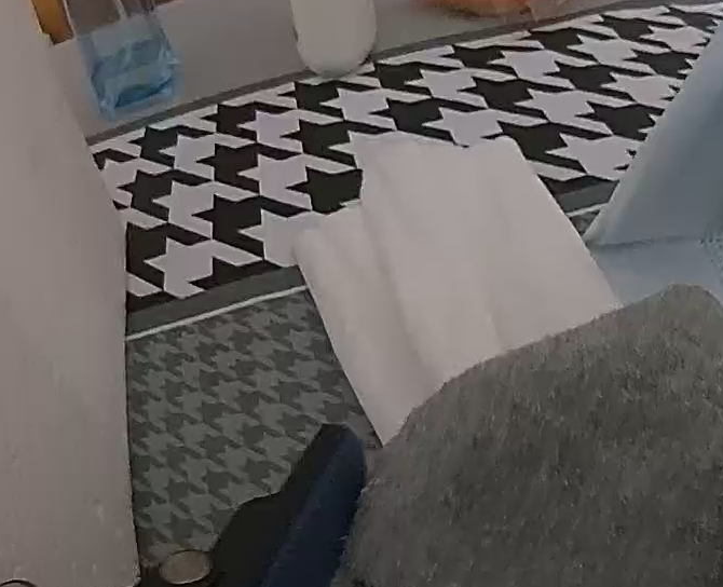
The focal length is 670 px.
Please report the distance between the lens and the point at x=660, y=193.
roughly 149mm
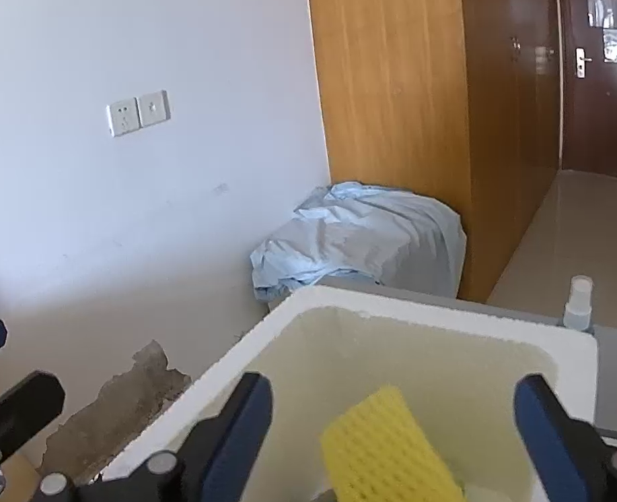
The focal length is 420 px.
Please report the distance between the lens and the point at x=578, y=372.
roughly 147mm
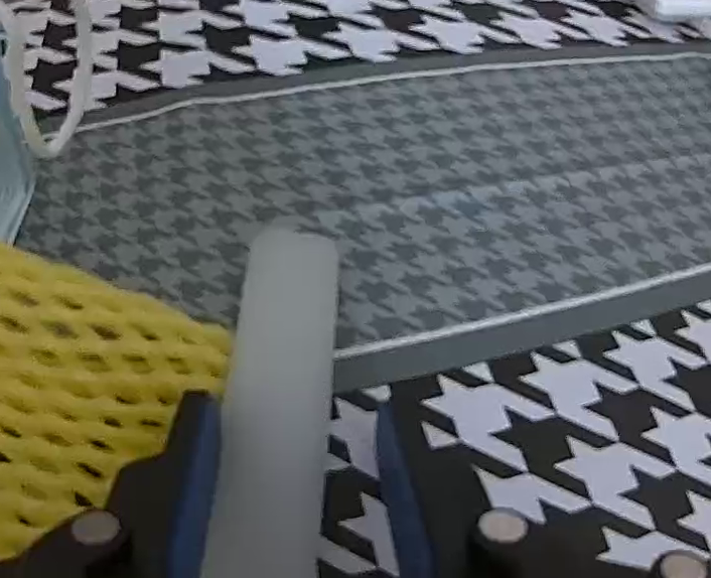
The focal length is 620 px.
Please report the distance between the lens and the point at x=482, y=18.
roughly 238mm
